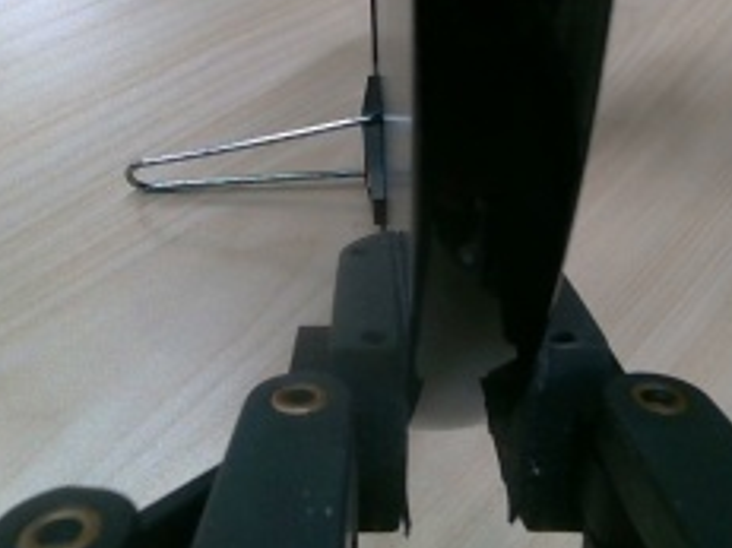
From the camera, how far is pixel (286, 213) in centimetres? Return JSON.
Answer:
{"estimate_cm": 20.5}
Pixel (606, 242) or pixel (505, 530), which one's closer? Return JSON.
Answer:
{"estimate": "pixel (505, 530)"}
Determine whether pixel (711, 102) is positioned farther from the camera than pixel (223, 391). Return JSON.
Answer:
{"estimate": true}
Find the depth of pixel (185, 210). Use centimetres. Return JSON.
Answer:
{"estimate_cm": 19.9}
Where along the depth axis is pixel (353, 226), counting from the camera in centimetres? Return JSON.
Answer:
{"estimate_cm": 20.6}
